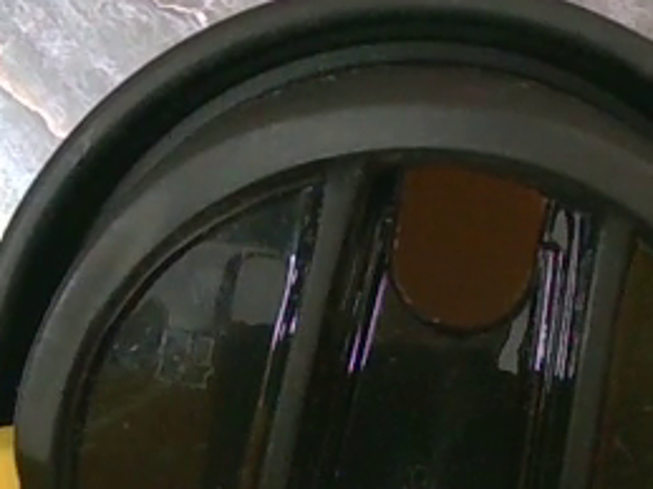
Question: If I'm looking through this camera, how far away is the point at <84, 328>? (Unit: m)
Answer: Approx. 0.086 metres.

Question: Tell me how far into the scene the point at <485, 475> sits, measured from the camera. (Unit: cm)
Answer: Approx. 9.0 centimetres.

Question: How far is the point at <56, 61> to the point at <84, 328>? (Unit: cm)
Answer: Approx. 12.3 centimetres.

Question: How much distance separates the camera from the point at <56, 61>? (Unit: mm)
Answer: Approx. 197 millimetres.

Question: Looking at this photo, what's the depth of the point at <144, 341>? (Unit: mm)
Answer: Approx. 88 millimetres.

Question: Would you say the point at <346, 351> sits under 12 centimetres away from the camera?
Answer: Yep.

